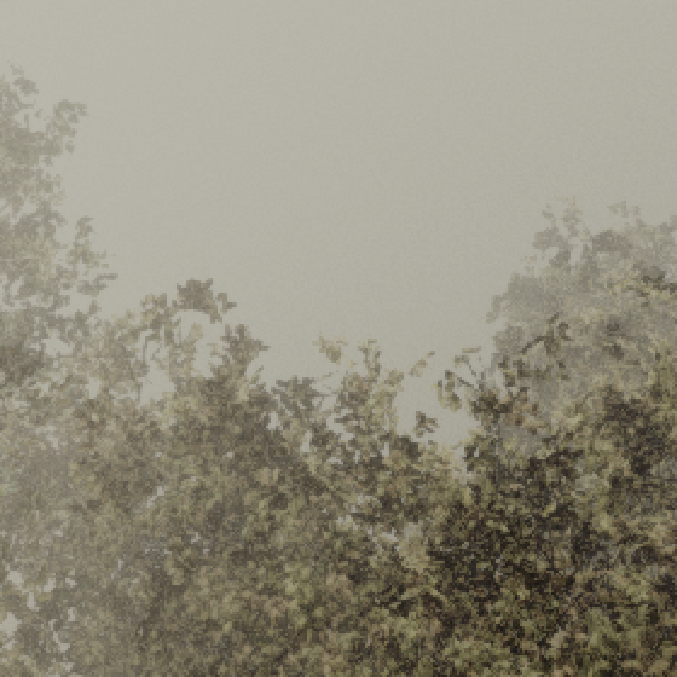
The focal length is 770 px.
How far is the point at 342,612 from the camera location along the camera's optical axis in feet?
25.7

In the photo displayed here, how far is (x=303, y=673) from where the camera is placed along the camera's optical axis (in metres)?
7.76

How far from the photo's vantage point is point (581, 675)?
614 centimetres

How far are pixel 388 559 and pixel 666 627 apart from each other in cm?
213

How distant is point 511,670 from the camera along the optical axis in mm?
5980

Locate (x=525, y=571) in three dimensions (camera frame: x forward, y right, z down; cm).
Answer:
(584, 119, 158)

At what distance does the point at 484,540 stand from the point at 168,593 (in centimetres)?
407

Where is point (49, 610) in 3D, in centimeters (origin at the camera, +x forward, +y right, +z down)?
(990, -386, 359)

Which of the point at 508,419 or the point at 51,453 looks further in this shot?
the point at 51,453

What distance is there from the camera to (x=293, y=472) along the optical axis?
7.86m

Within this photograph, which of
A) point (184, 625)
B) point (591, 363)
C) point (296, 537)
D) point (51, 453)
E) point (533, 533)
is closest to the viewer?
point (533, 533)

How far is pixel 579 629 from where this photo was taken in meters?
7.19

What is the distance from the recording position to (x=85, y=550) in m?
10.3

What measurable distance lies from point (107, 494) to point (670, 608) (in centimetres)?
505

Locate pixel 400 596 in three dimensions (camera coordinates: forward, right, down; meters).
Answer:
(6.44, 0.39, 1.99)

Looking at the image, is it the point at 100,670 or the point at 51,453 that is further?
the point at 51,453

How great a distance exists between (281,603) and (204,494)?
1.35 meters

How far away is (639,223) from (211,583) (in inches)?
524

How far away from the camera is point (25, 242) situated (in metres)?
10.3

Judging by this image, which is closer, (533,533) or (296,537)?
(533,533)

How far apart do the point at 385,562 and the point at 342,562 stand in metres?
0.38

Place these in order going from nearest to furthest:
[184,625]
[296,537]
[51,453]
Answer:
[296,537]
[184,625]
[51,453]

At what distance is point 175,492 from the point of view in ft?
27.4
